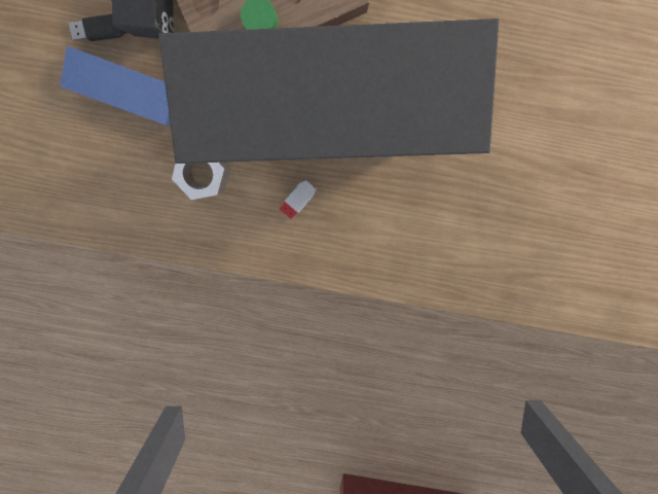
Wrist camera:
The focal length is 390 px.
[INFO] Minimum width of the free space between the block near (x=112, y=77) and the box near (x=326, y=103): 6 cm
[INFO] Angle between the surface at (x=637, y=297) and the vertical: 90°
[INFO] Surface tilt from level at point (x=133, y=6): 0°
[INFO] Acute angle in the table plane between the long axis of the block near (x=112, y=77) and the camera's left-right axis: 20°
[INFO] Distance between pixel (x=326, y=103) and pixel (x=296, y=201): 19 cm
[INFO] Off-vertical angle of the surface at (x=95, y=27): 90°
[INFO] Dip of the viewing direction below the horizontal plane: 75°
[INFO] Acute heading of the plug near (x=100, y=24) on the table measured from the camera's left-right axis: 6°
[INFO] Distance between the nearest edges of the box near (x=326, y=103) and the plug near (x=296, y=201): 2 cm
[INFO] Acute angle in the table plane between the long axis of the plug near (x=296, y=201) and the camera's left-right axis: 49°
